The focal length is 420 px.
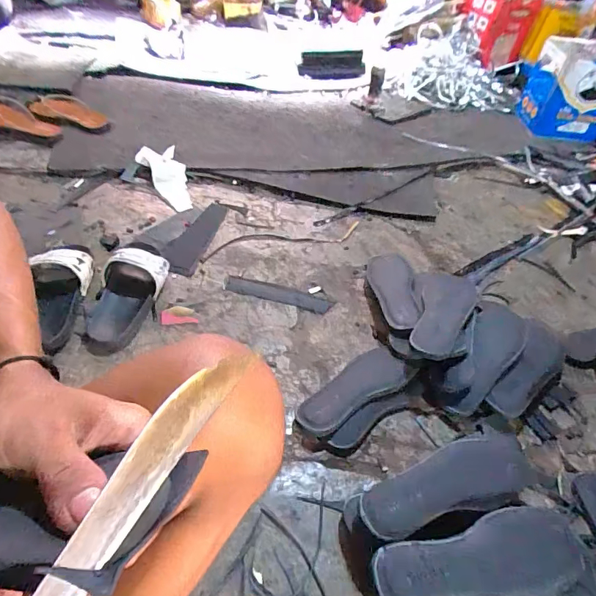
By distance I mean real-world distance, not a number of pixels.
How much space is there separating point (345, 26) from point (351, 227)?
1.488 metres

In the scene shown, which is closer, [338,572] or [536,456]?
[338,572]

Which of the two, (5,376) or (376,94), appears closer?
(5,376)

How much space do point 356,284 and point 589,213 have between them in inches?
28.50

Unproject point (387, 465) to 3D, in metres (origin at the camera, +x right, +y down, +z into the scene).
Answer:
(0.131, 0.247, 0.624)

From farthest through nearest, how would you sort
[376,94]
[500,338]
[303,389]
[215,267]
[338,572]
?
[376,94] > [215,267] > [500,338] > [303,389] > [338,572]

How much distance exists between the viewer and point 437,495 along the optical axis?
0.527 m

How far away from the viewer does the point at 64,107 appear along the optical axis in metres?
1.241

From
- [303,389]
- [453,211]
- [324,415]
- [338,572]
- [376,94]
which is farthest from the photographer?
[376,94]

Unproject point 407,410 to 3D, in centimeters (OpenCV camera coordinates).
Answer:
(18.2, 18.6, 70.1)

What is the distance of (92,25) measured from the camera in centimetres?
194.5

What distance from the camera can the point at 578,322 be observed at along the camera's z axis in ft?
2.919

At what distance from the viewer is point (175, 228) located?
3.159 feet

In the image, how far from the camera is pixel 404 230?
1092 millimetres

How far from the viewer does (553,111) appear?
4.785 feet

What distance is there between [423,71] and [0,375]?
1830mm

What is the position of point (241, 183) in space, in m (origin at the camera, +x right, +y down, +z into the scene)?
(-0.153, -0.307, 1.140)

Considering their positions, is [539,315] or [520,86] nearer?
[539,315]

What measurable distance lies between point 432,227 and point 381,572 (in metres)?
0.856

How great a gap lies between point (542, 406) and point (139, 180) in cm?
101.2

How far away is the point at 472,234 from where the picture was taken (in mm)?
1081

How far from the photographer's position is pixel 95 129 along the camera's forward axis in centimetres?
119.8

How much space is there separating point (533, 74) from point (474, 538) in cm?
166.2
